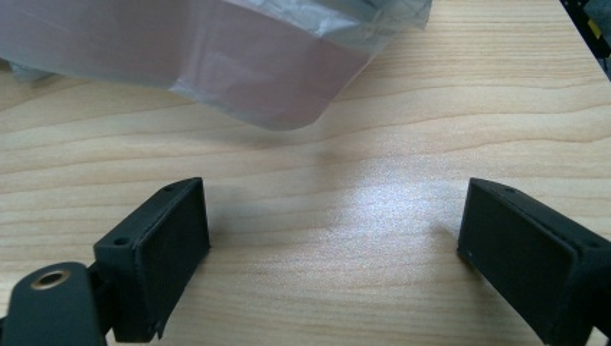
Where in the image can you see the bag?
(218, 59)

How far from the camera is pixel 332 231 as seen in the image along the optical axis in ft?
0.35

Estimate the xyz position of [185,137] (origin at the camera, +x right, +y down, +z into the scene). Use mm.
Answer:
(-47, -14, 124)

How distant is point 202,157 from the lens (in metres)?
0.12

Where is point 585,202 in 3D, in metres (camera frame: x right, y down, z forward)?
(0.101, 0.011, 0.112)

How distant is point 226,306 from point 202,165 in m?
0.05

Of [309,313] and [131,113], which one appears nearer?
[309,313]

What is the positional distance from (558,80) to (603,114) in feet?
0.07

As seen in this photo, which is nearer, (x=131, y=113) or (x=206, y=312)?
(x=206, y=312)

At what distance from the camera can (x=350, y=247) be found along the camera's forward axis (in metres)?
0.10

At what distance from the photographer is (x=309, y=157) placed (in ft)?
0.39

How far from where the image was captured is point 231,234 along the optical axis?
0.347 ft

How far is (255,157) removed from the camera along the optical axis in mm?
120

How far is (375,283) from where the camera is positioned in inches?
3.88

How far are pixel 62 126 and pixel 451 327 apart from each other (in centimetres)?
16.0

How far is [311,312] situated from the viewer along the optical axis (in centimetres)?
9.4

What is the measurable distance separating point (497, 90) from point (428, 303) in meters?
0.10
